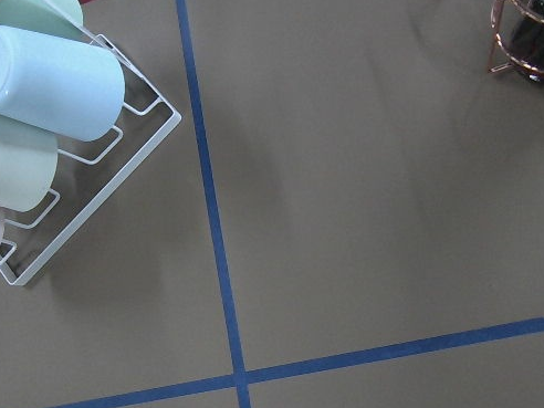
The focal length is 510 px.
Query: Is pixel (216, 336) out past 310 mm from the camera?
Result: yes
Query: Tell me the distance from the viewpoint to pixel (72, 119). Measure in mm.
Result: about 381 mm
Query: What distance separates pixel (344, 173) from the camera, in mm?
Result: about 422 mm
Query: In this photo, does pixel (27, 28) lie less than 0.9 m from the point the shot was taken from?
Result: yes
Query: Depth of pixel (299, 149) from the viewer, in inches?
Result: about 17.2 in
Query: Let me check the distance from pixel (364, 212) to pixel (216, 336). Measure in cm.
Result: about 15.9 cm
